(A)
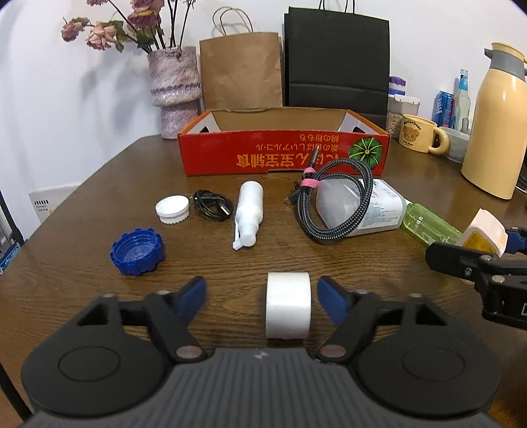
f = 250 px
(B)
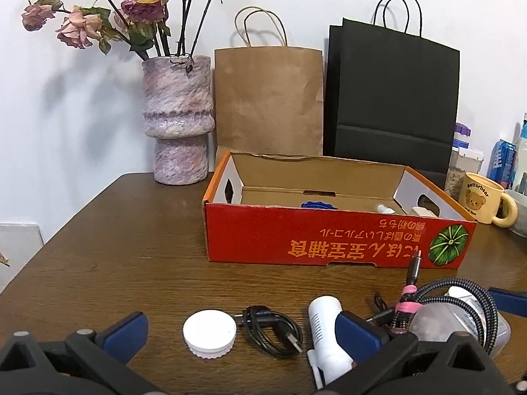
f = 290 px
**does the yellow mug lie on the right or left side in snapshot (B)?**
right

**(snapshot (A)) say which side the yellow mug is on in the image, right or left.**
right

